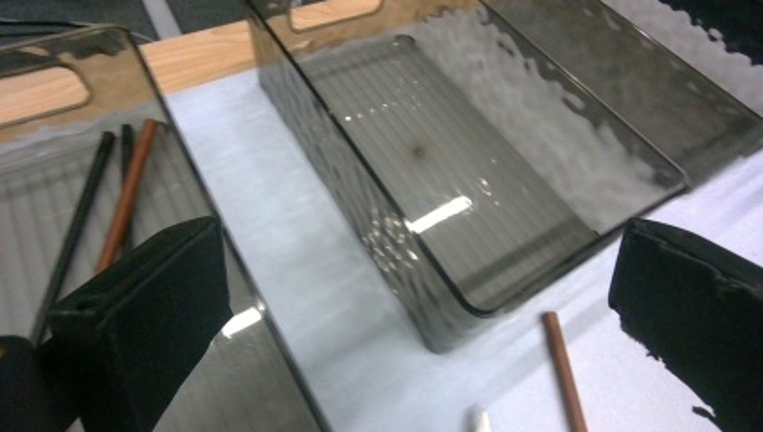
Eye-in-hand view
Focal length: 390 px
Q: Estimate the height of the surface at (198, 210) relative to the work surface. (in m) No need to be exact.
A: about 0.00 m
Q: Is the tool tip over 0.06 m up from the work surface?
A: yes
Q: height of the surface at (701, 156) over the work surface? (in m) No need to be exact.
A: about 0.04 m
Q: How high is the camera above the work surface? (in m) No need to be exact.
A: about 0.22 m
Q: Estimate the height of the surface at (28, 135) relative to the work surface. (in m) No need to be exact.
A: about 0.02 m
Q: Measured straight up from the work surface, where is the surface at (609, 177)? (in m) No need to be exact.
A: about 0.04 m
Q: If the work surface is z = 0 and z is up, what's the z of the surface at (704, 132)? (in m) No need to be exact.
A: about 0.05 m
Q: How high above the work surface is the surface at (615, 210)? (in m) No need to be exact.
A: about 0.03 m
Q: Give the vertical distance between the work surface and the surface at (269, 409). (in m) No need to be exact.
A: about 0.00 m
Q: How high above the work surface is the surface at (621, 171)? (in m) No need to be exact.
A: about 0.05 m
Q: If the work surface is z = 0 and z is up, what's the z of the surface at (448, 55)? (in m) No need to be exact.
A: about 0.02 m
